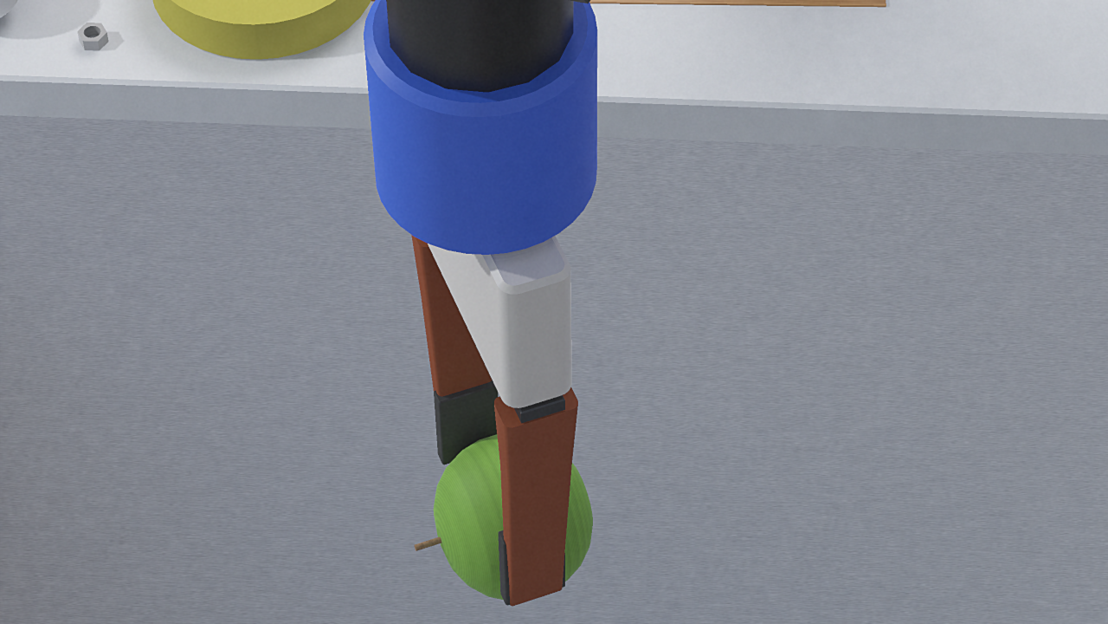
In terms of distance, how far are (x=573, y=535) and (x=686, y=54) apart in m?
0.41

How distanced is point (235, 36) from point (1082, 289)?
1301 millimetres

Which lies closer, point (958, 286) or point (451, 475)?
point (451, 475)

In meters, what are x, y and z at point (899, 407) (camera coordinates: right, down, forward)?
(0.297, 0.082, 2.443)

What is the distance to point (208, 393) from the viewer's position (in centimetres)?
246.1

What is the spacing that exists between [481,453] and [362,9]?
16.46 inches

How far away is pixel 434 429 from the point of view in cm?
243.3

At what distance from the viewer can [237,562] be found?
2.35 metres

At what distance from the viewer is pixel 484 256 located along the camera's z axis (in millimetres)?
906

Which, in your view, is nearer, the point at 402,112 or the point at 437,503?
the point at 402,112

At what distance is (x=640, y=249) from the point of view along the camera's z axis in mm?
2561

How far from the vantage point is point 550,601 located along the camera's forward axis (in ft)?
7.61

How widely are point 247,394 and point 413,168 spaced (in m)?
1.60

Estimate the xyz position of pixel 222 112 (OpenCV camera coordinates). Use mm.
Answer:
(-164, -99, 1405)

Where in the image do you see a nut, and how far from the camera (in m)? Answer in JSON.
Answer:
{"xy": [92, 31], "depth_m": 1.411}

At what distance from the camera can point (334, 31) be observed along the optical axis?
1.41m

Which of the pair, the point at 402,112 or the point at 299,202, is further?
the point at 299,202

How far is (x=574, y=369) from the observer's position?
2.47 meters
